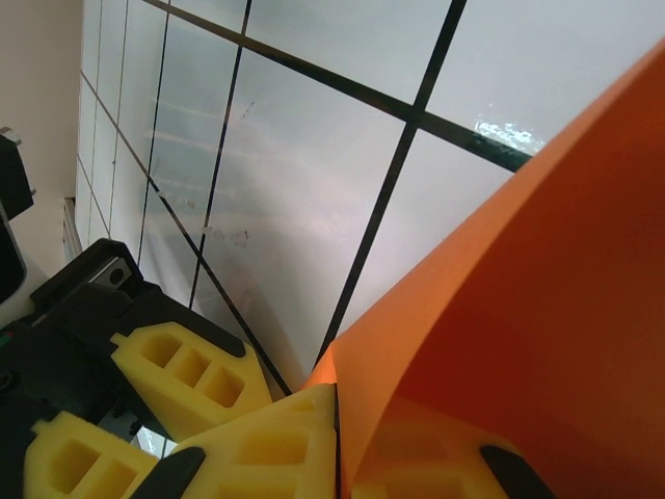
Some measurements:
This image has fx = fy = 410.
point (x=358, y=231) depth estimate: 112 millimeters.
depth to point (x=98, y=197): 413 millimeters.
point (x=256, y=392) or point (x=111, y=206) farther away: Point (x=111, y=206).
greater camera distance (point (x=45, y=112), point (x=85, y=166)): Point (x=45, y=112).
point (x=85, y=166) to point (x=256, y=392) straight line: 453 millimeters.
